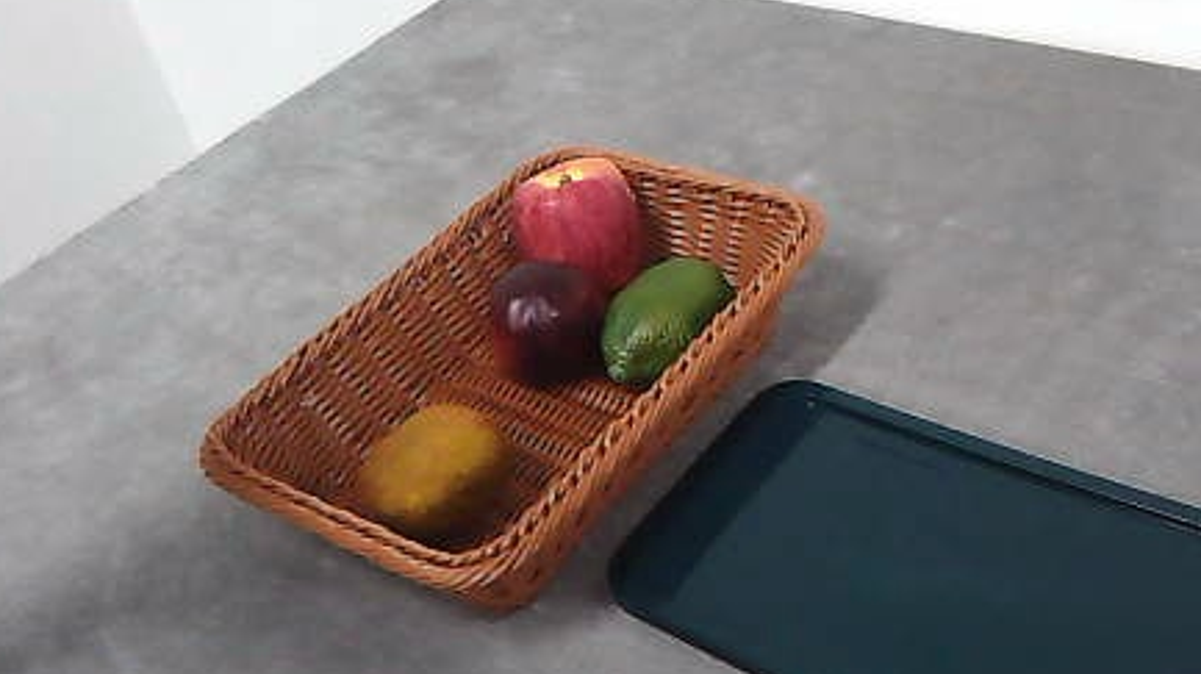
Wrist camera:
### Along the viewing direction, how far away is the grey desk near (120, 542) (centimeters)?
63.5 centimeters

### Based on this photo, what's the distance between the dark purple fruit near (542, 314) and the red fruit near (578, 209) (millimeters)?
68 millimeters

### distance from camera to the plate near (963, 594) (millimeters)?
530 millimeters

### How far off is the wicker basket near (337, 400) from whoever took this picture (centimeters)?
62.7 centimeters

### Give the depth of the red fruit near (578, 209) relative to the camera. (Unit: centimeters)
64.5 centimeters

